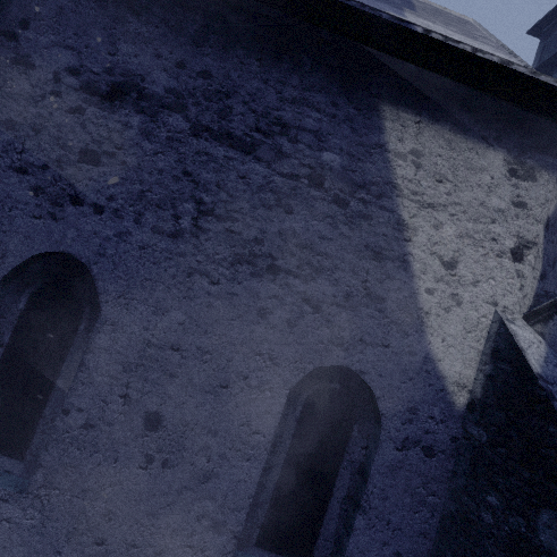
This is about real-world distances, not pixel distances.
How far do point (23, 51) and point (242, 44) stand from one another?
2.17 metres

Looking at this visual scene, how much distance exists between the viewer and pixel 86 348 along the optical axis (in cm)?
338

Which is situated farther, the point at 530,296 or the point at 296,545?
the point at 530,296

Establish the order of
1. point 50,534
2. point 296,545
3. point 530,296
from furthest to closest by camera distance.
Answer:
point 530,296 → point 296,545 → point 50,534

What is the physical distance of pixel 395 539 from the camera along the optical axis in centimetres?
357

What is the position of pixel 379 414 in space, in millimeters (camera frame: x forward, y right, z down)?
(3629, 975, 1309)

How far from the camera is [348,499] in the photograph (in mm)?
3754

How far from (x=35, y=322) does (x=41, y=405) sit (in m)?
0.79

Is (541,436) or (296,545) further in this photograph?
(296,545)

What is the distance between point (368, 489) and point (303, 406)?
94 cm

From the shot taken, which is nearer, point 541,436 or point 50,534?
point 541,436

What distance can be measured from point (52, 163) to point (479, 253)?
4.34 metres

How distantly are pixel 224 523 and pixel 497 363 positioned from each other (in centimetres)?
295

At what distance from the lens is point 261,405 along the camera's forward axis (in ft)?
11.5

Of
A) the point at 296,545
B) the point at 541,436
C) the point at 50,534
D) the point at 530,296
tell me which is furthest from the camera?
the point at 530,296

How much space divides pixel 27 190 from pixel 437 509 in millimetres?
4952

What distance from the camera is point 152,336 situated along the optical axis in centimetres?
344

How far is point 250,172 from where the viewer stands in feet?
11.7

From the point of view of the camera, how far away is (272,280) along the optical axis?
11.7ft

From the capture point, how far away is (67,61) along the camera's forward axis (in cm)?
346

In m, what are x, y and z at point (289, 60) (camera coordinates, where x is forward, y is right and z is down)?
(3.66, 0.11, -2.28)

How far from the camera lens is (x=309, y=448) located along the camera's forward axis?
12.3ft

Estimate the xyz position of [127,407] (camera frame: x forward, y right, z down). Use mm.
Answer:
(3397, -1393, 1178)
